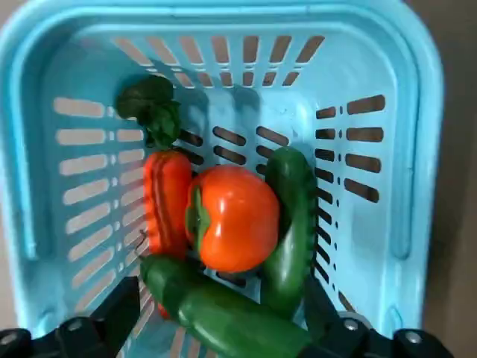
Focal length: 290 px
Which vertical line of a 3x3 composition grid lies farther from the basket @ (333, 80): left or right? Left.
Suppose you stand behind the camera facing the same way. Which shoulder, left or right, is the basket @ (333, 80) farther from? Left.
